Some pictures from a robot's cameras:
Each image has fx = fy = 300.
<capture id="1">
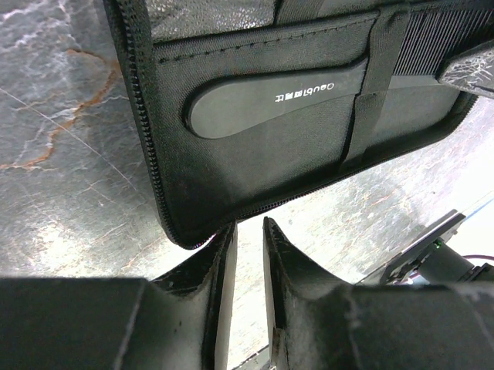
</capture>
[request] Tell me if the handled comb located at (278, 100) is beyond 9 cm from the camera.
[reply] Yes
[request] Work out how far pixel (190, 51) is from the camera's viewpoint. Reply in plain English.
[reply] It's 8.5 cm away.
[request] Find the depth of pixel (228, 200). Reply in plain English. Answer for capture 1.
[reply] Estimated at 13.3 cm.
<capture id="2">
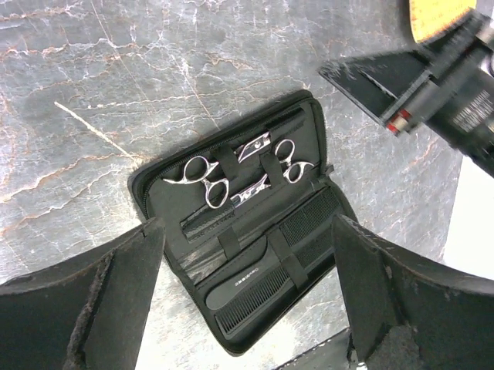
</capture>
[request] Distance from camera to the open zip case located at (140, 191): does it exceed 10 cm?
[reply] Yes
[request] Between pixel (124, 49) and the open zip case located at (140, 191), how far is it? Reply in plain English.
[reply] It's about 10.8 cm.
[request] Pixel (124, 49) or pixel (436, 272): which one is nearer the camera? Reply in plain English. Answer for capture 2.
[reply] Pixel (436, 272).
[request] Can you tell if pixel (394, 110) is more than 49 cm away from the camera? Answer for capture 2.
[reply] No
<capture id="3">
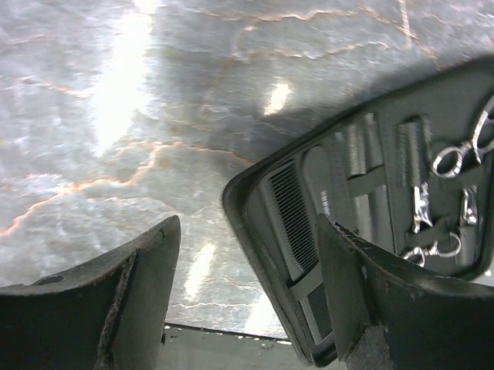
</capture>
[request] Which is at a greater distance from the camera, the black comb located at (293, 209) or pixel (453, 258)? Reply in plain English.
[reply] Pixel (453, 258) is deeper.
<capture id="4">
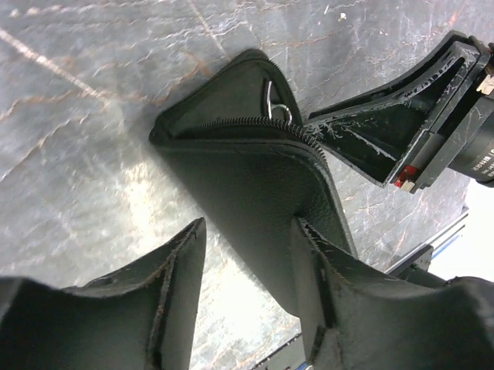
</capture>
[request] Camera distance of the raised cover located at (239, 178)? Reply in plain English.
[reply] Roughly 16.2 cm.
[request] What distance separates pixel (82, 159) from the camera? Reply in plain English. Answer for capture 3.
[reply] I'd estimate 19.4 cm.
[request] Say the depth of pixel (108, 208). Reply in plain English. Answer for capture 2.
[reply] Looks like 24.0 cm.
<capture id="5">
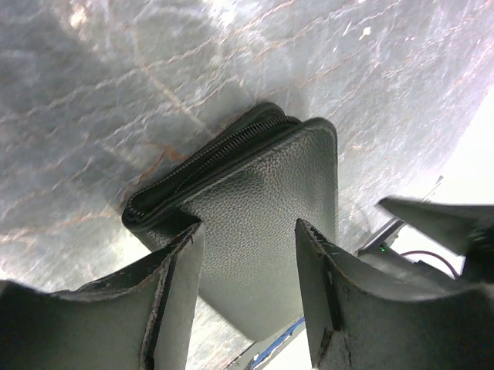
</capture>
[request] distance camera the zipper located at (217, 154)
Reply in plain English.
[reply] Close to 14.3 cm.
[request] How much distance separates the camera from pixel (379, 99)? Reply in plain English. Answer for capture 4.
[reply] It's 20.8 cm away.
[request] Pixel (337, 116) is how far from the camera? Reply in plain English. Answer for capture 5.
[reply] I'd estimate 22.2 cm.
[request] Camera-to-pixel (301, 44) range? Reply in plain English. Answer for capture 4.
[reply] Its depth is about 24.2 cm.
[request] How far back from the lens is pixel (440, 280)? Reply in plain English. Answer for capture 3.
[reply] The depth is 7.4 cm.
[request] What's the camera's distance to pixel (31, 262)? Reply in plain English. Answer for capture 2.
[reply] The depth is 21.5 cm.
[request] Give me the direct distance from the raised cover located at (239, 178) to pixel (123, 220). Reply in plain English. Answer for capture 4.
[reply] 8.5 cm
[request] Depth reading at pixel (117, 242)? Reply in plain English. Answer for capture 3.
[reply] I'd estimate 23.0 cm.
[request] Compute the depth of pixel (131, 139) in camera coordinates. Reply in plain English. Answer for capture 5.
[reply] I'd estimate 12.0 cm.
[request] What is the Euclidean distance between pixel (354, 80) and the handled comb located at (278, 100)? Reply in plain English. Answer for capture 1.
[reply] Best guess: 4.1 cm.
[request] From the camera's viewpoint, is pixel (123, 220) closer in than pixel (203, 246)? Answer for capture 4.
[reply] No
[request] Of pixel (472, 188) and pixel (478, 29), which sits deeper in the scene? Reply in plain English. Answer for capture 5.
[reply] I'd go with pixel (472, 188).
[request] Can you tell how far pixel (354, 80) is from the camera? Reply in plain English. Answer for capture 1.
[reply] The depth is 13.0 cm.
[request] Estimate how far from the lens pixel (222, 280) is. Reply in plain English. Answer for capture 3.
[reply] Maybe 26.6 cm.
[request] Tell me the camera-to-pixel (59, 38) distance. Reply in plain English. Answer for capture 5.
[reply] Pixel (59, 38) sits about 8.8 cm away.
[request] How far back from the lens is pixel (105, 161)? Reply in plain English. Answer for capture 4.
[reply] The camera is 17.5 cm from pixel (105, 161).
